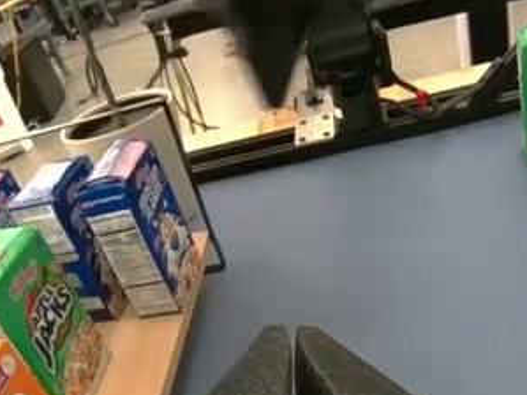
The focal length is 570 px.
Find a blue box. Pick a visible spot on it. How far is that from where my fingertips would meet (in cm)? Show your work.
Where the fingertips would meet: pixel (292, 350), depth ≈ 11.0 cm
Blue box: pixel (131, 208), depth ≈ 40.2 cm
Ahead = object depth − fingertip depth = 40.2 − 11.0 = 29.2 cm
Right of the fingertips ≈ -8.6 cm
Down from the fingertips ≈ -4.8 cm
Straight-line distance = √(ahead² + right² + down²) = √(29.2² + (-8.6)² + (-4.8)²) = 30.8 cm
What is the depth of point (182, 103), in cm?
134.1
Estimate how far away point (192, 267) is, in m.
0.485
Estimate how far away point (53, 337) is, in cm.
37.0
